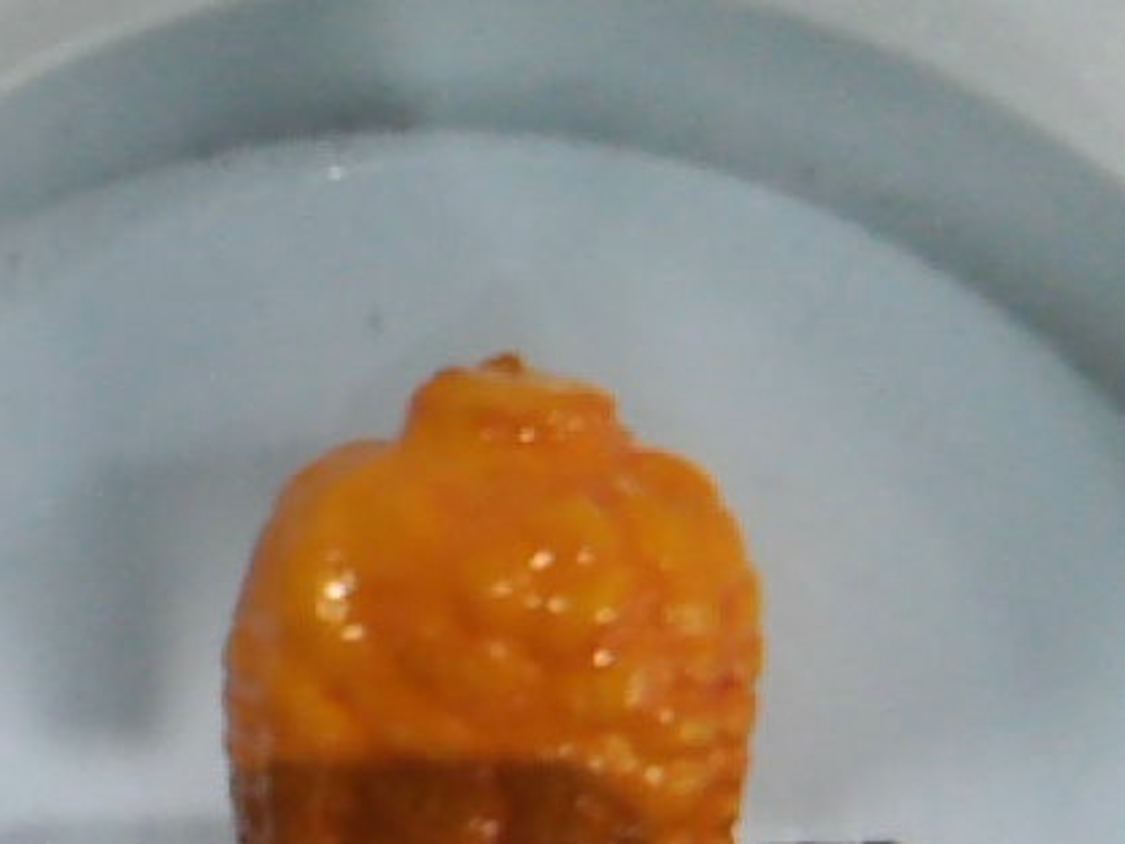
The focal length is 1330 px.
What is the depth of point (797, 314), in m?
0.130
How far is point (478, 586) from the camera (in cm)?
9.8
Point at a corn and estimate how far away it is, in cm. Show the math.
Position in the image: (495, 651)
Edge pixels: (238, 814), (735, 814)
Size in the image = 735 - 238 = 497 px
Physical size ~ 4.0 cm
Distance from the camera = focal length * physical size / size in the image = 1330 * 4.0 / 497 = 10.7 cm
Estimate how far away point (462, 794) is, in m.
0.101
